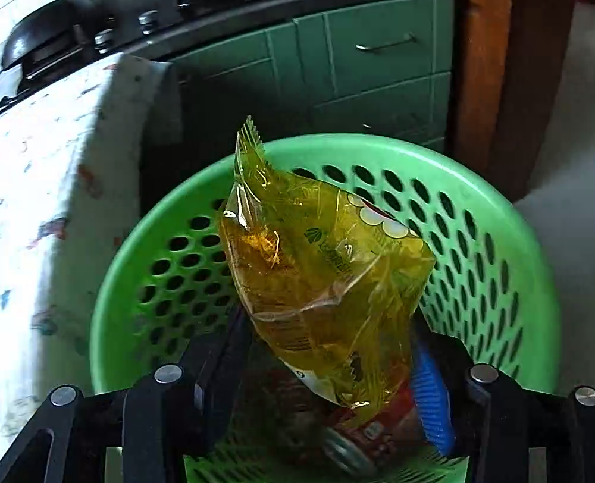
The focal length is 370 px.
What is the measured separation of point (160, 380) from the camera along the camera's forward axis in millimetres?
75

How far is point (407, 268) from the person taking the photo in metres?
0.10

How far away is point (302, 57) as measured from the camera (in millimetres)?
672

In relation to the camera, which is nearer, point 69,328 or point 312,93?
point 69,328

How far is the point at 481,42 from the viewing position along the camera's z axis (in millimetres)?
695

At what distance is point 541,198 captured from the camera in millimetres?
1122

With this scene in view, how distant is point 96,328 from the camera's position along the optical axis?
19.6 cm

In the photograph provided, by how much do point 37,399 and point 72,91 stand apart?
46.9 cm

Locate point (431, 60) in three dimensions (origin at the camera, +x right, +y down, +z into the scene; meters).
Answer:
(0.317, -0.430, 0.759)

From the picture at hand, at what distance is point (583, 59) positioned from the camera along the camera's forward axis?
1.76 metres

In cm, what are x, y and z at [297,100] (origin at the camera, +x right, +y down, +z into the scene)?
(-0.3, -30.0, 74.0)

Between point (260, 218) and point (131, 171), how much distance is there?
366mm

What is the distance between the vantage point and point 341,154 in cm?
27.1

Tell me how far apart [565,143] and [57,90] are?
1.80 meters

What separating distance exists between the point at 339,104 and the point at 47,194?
0.66m

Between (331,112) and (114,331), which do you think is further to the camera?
(331,112)

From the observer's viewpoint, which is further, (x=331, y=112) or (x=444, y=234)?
(x=331, y=112)

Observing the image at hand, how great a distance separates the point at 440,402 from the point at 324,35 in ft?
2.39

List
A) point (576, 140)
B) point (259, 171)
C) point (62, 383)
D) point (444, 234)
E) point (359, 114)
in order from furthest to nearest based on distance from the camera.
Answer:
point (576, 140) > point (359, 114) > point (444, 234) > point (62, 383) > point (259, 171)

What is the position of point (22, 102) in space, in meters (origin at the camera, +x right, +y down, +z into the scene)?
(-0.511, -0.239, 0.496)

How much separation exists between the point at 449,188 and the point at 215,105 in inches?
22.76

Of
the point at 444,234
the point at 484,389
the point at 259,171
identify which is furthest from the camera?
the point at 444,234

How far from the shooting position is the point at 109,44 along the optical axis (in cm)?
62.9
